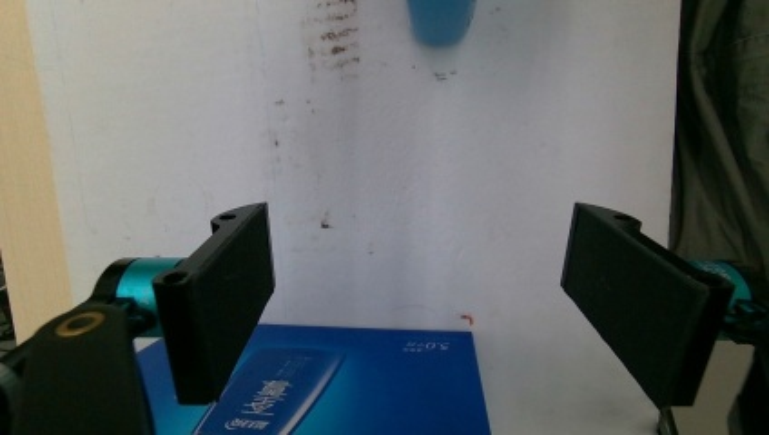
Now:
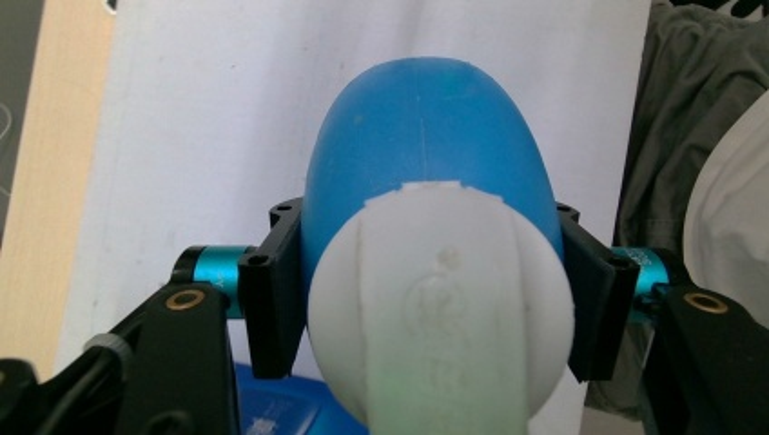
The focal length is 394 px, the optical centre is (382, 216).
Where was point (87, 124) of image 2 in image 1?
[35, 100]
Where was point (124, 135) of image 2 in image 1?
[71, 102]
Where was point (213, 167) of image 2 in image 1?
[173, 115]
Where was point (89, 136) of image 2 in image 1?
[41, 114]
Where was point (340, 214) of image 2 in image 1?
moved
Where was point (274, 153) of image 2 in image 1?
[234, 81]
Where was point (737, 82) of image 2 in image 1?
out of view
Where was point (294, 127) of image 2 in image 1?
[249, 44]
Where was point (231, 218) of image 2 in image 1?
[207, 168]
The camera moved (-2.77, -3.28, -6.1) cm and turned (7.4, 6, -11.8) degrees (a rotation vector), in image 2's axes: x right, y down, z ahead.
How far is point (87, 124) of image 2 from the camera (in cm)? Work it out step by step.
Match in image 1: (35, 100)
Lens distortion: small
With the camera's turn undone = (35, 100) rotated by (-7.4, -6, 11.8) degrees = (1, 69)
Disparity in x = 1 - 87 = -86 px
Pixels from centre = 1 - 382 = -381 px
Depth = (focal length * move right - pixels from centre * move ahead) / disparity = (394 * (-2.77) - (-381) * (-6.1)) / (-86) = (-1091.38 - 2324.1) / (-86) = -3415.48 / (-86) = 39.7 cm
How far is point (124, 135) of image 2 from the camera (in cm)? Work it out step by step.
Match in image 1: (71, 102)
Lens distortion: small
With the camera's turn undone = (71, 102) rotated by (-7.4, -6, 11.8) degrees = (40, 80)
Disparity in x = 40 - 124 = -84 px
Pixels from centre = 40 - 382 = -342 px
Depth = (focal length * move right - pixels from centre * move ahead) / disparity = (394 * (-2.77) - (-342) * (-6.1)) / (-84) = (-1091.38 - 2086.2) / (-84) = -3177.58 / (-84) = 37.8 cm
